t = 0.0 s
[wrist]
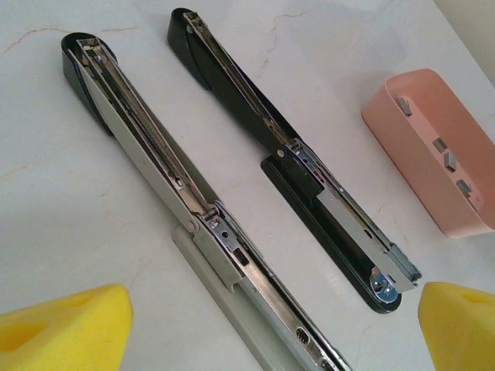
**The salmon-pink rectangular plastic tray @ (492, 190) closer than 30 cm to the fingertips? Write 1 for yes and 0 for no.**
0

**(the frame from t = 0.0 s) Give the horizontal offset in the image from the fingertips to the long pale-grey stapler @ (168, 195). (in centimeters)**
It comes to 6.0 cm to the left.

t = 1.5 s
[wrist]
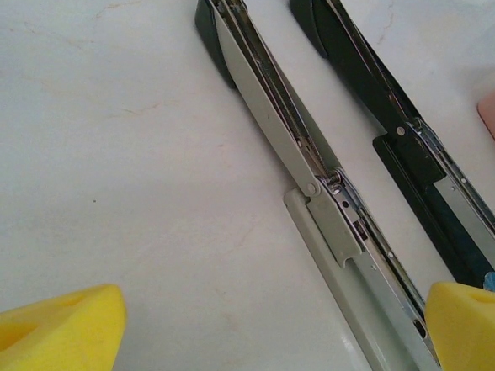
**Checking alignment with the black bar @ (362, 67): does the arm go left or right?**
Right.

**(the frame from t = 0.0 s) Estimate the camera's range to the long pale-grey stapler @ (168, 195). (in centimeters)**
The long pale-grey stapler @ (168, 195) sits about 18.9 cm away.

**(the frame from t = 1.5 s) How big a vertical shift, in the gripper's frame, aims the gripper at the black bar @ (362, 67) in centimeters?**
Looks like 4.1 cm up.

